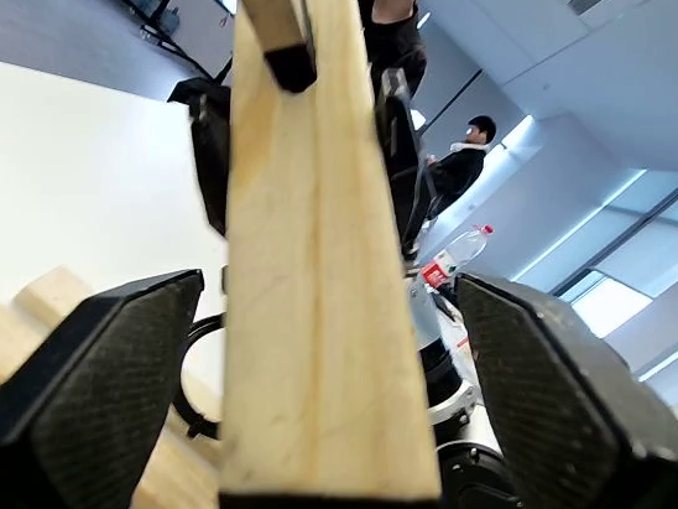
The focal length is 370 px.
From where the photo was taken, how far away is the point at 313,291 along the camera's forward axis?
0.09m

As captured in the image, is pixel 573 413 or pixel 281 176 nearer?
pixel 573 413

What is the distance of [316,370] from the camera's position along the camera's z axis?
82 millimetres

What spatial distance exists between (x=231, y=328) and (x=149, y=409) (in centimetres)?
2.3

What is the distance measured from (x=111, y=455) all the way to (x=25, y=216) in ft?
1.21

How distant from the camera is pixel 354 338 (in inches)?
3.29

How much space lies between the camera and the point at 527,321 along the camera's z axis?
0.08 meters

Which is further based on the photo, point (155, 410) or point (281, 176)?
point (281, 176)

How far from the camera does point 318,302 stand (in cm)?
8.5

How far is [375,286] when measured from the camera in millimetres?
86

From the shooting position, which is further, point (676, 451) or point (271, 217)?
point (271, 217)

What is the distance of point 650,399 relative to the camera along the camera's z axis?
0.07 metres

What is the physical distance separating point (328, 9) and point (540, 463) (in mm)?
166

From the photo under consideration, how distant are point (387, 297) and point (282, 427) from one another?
0.121ft

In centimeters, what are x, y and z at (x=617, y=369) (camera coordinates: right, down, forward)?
(5.6, 2.3, 7.6)

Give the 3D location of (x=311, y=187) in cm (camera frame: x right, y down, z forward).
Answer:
(-0.7, -1.8, 9.9)

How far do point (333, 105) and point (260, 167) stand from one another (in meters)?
0.04

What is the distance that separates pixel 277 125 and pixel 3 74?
0.53 meters

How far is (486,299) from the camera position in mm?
92

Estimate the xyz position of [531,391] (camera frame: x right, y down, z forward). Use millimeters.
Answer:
(41, 30, 80)

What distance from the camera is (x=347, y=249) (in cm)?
8.8
